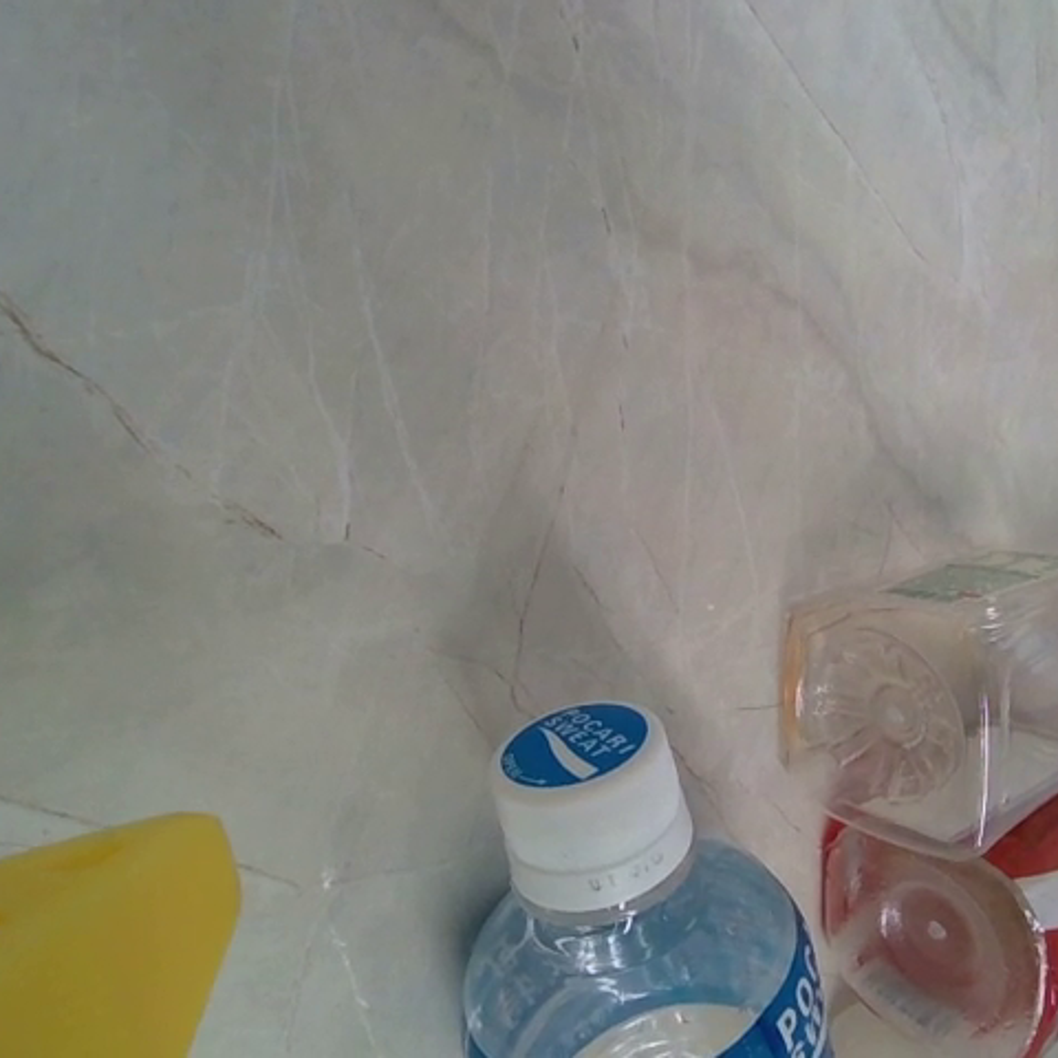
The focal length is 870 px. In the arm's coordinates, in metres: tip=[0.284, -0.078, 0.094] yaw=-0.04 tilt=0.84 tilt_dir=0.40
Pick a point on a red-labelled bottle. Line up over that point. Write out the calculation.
Red-labelled bottle: pixel (937, 929)
Spot straight below the gripper: (344, 700)
Offset right in the image: about 0.134 m
Offset up in the image: about -0.085 m
Image right, in the arm's axes = (cos(yaw), sin(yaw)) = (cos(-0.04), sin(-0.04)) = (0.999, -0.040)
Image up, in the arm's axes = (-sin(yaw), cos(yaw)) = (0.040, 0.999)
Move = offset right * image right + offset up * image up = 0.134 * (0.999, -0.040) + (-0.085) * (0.040, 0.999) = (0.130, -0.090) m
Target = tip + move = (0.284, -0.078) + (0.130, -0.090) = (0.414, -0.168) m
Length of the move = sqrt(0.130^2 + (-0.090)^2) = 0.158 m
Lined up to begin with (within 0.02 m)? 0.158 >= 0.02, so no
